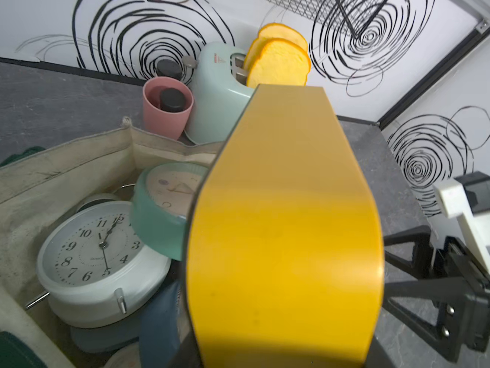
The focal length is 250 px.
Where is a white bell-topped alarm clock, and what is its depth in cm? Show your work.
Location: (99, 271)
Endpoints: (66, 220), (131, 313)
Span in the image = sqrt((131 - 66)^2 + (313 - 220)^2) = 113 px
Physical span ≈ 10.8 cm
Distance from the camera = focal length * physical span / span in the image = 250 * 10.8 / 113 = 23.9 cm
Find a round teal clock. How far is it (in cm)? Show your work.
Location: (168, 184)
Endpoints: (151, 247), (175, 162)
Span in the image = sqrt((175 - 151)^2 + (247 - 162)^2) = 88 px
Physical span ≈ 8.4 cm
Distance from the camera = focal length * physical span / span in the image = 250 * 8.4 / 88 = 23.9 cm
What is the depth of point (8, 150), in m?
0.36
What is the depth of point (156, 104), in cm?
42.3
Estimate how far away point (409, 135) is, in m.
0.89
